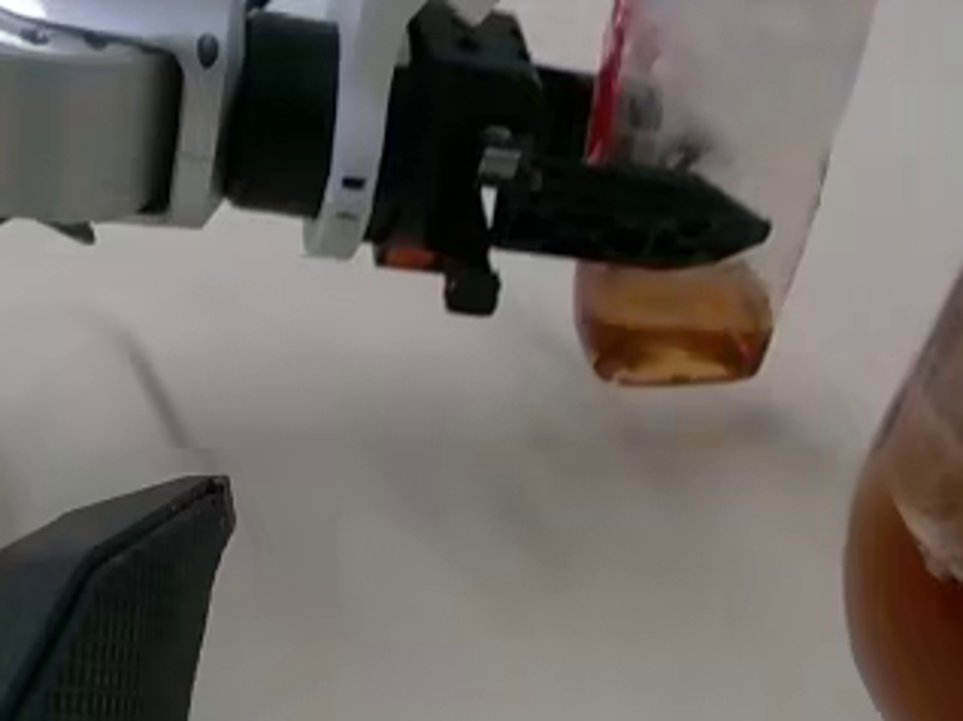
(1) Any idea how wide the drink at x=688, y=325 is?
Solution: 0.059 metres
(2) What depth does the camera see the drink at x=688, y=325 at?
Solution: 0.360 metres
